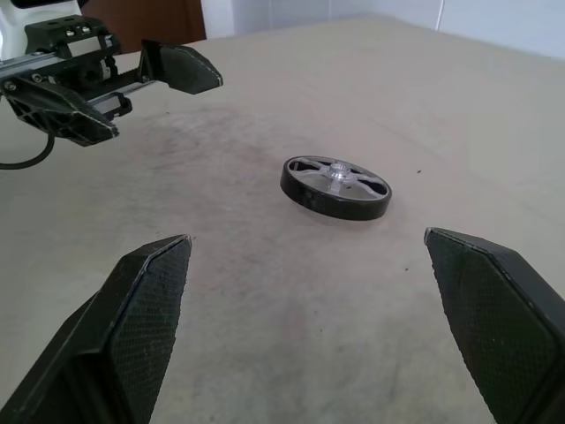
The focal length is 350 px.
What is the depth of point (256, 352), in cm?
16.7
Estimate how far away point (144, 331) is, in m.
0.070
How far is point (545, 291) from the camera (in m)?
0.063
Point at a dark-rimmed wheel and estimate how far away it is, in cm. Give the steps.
Position in the image: (328, 198)
Edge pixels: (281, 175), (388, 201)
Size in pixels = sqrt((388 - 281)^2 + (201 - 175)^2) = 110 px
True size ≈ 7.8 cm
Depth = focal length * true size / size in pixels = 350 * 7.8 / 110 = 24.8 cm
